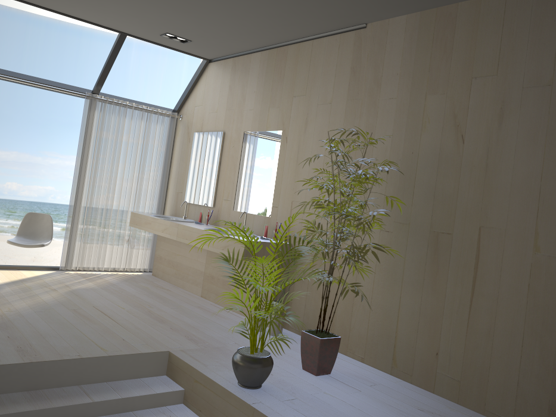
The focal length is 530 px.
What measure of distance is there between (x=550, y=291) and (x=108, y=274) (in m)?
4.87

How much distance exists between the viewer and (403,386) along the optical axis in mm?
3733

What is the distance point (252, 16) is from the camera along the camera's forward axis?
182 inches

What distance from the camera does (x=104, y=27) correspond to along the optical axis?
18.1 ft

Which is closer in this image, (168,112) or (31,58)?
(168,112)

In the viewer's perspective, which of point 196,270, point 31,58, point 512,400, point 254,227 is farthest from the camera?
point 31,58

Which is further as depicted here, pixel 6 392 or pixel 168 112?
pixel 168 112

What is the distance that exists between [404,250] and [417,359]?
2.52 ft

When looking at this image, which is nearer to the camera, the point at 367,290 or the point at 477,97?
the point at 477,97

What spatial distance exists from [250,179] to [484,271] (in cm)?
272

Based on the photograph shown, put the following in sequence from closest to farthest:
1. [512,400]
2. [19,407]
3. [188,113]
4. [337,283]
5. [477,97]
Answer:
[19,407], [512,400], [477,97], [337,283], [188,113]

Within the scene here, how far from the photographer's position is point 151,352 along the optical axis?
369 cm

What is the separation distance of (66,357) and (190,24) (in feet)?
10.8

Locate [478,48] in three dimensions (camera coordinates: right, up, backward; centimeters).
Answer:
(139, 111, -361)

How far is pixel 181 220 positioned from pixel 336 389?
129 inches

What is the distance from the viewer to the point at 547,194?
10.5ft

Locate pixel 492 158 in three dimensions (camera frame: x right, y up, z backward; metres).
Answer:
(1.41, 0.33, -3.48)

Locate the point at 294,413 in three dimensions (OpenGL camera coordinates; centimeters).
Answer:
(9, -113, -299)

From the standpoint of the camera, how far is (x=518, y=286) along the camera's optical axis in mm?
3284

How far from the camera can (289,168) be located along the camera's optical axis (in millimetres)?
5046

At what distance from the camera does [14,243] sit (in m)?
5.27

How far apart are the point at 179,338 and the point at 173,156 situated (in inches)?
130

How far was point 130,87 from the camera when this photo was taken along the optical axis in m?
16.1
